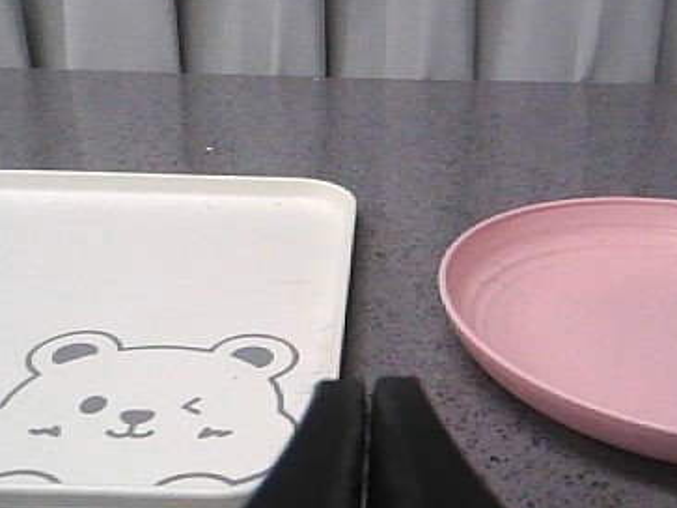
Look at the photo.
<question>Is the tray at [4, 338] situated within 59 cm of the tips of the gripper's fingers, straight-line?</question>
<answer>Yes</answer>
<question>Should the gripper move right or left so that it ends up farther from the bear drawing?</question>
<answer>Right</answer>
<question>Picture the gripper moving 8 cm forward the way it points: would its fingertips end up past the bear drawing?</question>
<answer>No</answer>
